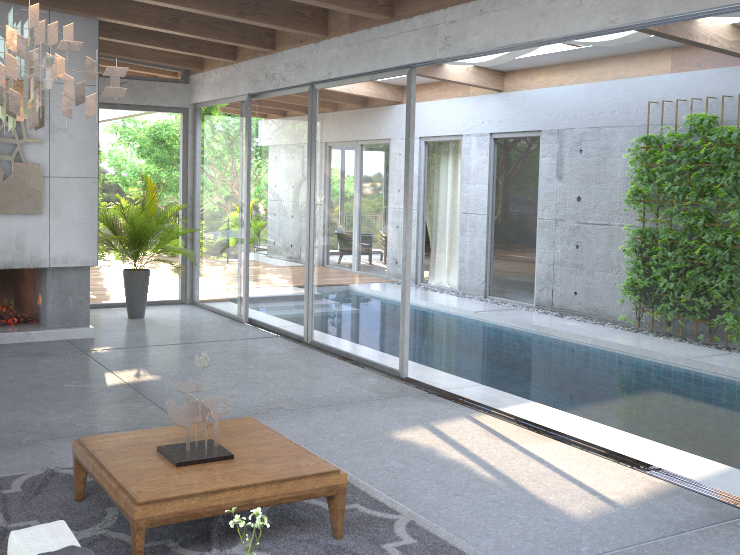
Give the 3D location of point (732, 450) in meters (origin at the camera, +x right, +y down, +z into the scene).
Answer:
(2.50, 1.19, 6.28)

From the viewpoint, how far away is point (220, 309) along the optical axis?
1132cm

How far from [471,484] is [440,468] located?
1.02ft

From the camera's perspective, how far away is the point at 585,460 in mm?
5735

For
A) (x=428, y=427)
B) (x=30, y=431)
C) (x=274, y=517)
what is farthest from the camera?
(x=428, y=427)

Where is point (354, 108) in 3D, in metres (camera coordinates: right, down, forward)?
(-0.15, -1.63, 8.48)

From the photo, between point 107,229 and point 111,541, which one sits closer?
point 111,541

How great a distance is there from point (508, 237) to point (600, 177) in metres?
2.02

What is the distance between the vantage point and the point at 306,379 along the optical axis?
777 centimetres

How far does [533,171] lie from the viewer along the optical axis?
12.5 metres

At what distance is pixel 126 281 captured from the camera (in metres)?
10.7

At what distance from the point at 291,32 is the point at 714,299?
217 inches

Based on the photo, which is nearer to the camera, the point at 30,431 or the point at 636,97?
the point at 30,431

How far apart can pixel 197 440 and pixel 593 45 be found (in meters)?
7.32

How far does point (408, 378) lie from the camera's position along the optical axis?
7892mm

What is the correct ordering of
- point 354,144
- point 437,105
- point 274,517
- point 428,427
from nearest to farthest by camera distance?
point 274,517 → point 428,427 → point 354,144 → point 437,105

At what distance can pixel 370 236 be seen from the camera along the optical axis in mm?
8311

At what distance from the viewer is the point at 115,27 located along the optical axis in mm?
9663

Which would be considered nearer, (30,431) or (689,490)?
(689,490)

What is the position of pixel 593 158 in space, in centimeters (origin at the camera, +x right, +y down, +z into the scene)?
(287, -153, 1146)

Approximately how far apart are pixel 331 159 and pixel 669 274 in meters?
4.24

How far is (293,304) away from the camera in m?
9.73

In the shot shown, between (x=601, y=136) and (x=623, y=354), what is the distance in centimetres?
310
